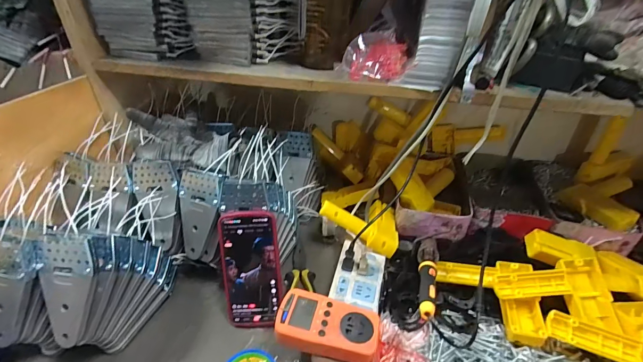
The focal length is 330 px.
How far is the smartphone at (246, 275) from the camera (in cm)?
46.8
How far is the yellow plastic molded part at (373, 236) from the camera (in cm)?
59.8
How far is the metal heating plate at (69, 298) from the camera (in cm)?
38.2
